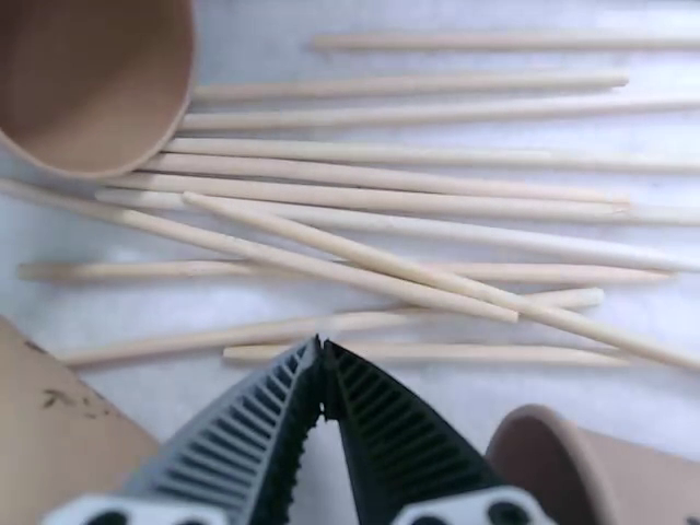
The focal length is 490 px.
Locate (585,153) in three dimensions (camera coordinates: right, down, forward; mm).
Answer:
(67, -32, 142)

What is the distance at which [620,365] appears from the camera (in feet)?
0.428

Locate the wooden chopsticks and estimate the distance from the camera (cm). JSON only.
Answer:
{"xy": [383, 201], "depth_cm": 14.6}

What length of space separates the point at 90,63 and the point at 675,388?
0.622ft

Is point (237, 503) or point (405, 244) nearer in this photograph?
point (237, 503)

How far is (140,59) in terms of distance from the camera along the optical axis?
0.154 meters

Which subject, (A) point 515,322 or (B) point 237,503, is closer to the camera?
(B) point 237,503

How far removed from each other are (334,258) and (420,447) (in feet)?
0.227

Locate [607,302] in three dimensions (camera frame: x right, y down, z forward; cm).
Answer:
(6.9, 1.0, 13.4)

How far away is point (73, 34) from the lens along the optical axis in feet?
0.491

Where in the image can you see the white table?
(459, 16)

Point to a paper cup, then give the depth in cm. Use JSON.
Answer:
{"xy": [82, 77], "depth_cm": 15.1}

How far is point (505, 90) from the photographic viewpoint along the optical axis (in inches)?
5.84

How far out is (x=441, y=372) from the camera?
0.447 ft

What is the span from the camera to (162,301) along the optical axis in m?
0.151

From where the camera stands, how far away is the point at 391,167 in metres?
0.150

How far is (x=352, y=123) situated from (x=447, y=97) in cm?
3.0

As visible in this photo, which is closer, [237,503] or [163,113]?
[237,503]

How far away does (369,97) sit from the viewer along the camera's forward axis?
0.505ft

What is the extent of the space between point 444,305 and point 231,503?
0.261ft
